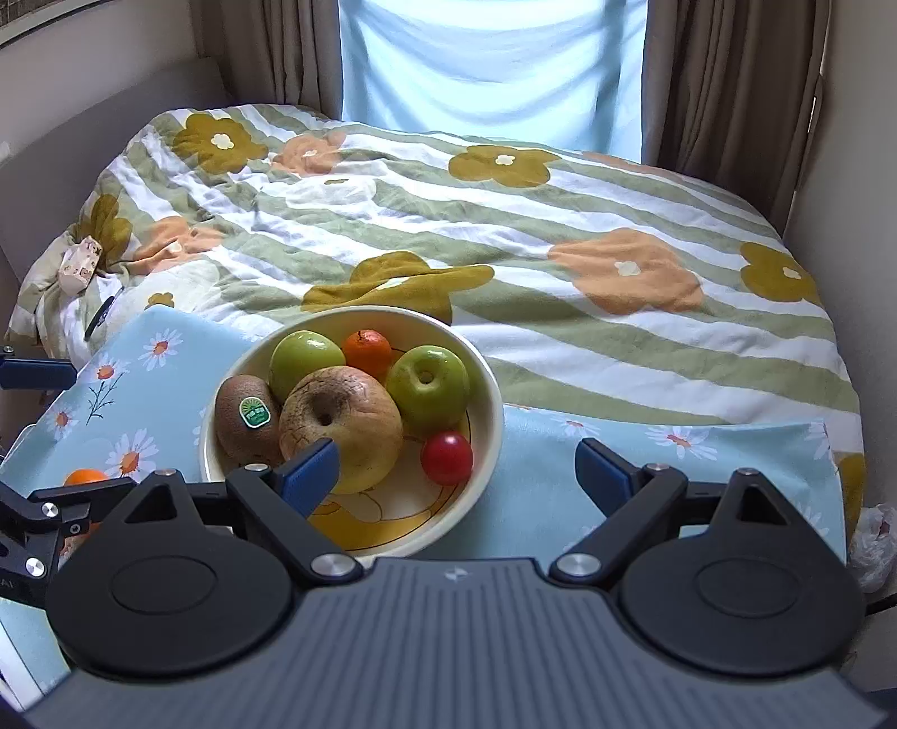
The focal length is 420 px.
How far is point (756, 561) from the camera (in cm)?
4.8
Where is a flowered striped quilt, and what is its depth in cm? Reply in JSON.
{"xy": [615, 289], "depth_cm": 63.4}
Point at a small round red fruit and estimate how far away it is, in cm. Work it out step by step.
Location: (447, 456)
Edges: (438, 433), (455, 484)
Span in pixels = √((455 - 438)² + (484 - 433)²) = 54 px
Actual span ≈ 3.1 cm
Distance = focal length · actual span / span in pixels = 420 · 3.1 / 54 = 24.1 cm
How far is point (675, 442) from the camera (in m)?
0.270
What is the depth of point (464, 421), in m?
0.259
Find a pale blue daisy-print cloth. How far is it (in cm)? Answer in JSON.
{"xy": [132, 414], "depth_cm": 28.3}
